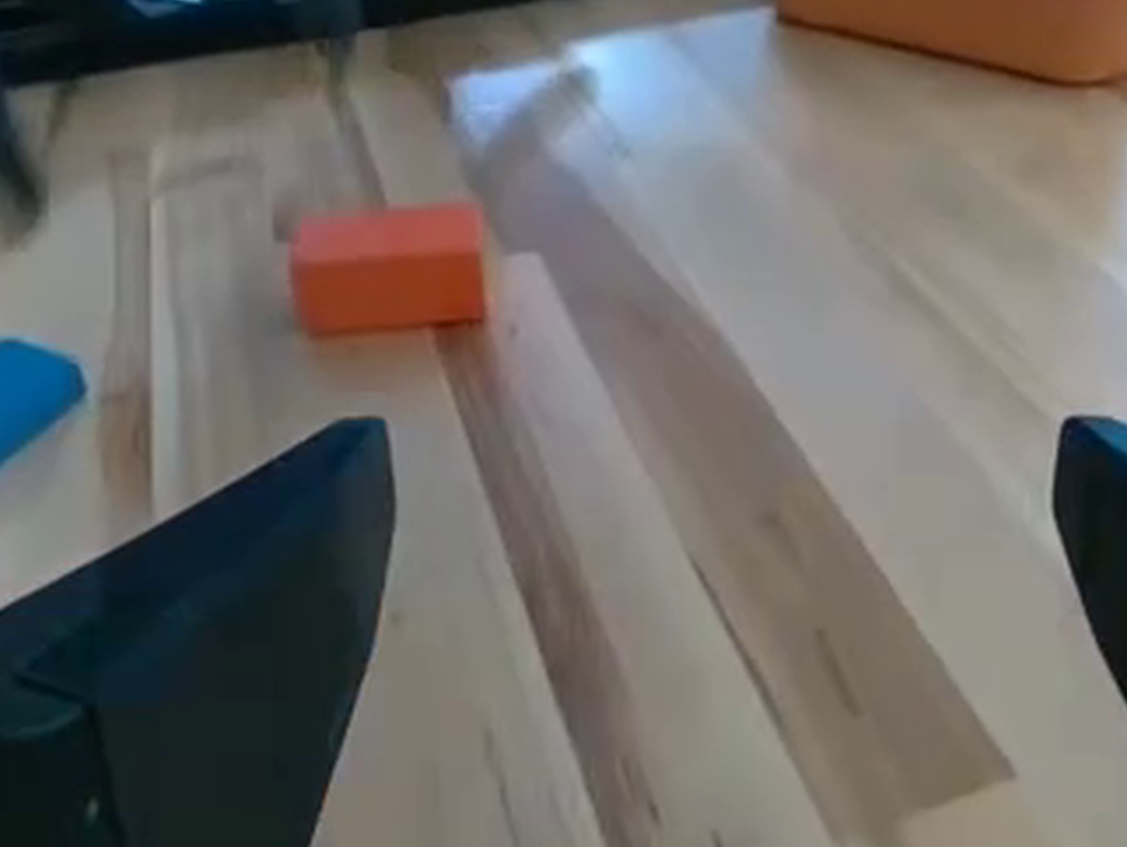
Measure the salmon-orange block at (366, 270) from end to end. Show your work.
Actual size ~ 6.0 cm
Edge pixels: (293, 277), (484, 260)
Apparent size = sqrt((484 - 293)**2 + (277 - 260)**2) = 192 px
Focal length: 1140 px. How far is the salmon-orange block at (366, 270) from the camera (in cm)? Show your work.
Depth = focal length * actual size / apparent size = 1140 * 6.0 / 192 = 35.6 cm
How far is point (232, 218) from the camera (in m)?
0.429
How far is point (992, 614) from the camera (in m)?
0.276
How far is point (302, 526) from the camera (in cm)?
8.4
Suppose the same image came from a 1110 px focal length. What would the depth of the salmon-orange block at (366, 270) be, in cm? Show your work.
Depth = focal length * actual size / apparent size = 1110 * 6.0 / 192 = 34.7 cm
